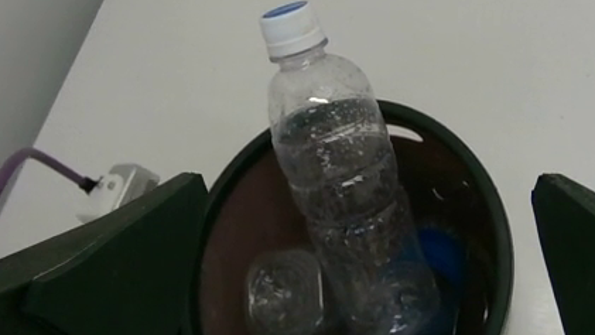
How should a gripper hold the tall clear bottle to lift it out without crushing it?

Grip it gently around its body, since thin clear plastic can dent easily.

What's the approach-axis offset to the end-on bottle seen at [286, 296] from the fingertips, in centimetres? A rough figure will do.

6 centimetres

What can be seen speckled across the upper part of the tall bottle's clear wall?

Small droplet-like spots are scattered across it.

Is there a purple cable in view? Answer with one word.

Yes

